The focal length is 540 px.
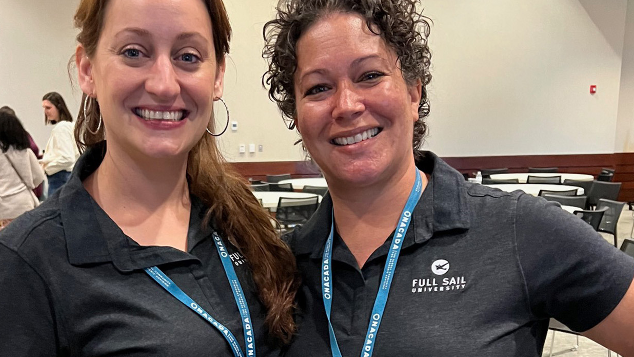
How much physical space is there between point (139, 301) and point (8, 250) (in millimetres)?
263

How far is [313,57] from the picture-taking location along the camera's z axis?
128 centimetres

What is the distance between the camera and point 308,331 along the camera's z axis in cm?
126

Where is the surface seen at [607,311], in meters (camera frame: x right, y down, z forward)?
(0.59, 0.27, 1.14)

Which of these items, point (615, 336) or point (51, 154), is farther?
point (51, 154)

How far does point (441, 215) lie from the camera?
1269 millimetres

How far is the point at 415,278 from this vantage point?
47.7 inches

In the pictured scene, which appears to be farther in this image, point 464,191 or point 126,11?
point 464,191

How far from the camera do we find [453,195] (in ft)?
4.28

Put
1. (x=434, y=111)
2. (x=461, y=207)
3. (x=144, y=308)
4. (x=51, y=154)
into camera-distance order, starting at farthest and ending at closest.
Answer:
(x=434, y=111) → (x=51, y=154) → (x=461, y=207) → (x=144, y=308)

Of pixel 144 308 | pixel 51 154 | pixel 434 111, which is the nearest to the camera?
pixel 144 308

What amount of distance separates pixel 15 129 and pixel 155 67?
4.22 meters

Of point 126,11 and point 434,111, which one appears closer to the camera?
point 126,11

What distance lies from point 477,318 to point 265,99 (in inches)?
324

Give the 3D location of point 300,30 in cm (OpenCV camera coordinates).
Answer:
(-4, -37, 132)

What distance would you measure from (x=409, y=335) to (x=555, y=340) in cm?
412

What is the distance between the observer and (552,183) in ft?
25.8

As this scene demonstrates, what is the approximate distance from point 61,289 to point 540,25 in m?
10.8

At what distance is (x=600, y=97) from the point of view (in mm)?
10685

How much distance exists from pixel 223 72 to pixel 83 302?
65 cm

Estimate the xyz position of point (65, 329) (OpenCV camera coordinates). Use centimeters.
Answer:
(-49, 29, 102)

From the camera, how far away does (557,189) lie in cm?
677

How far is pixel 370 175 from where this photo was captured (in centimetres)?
128
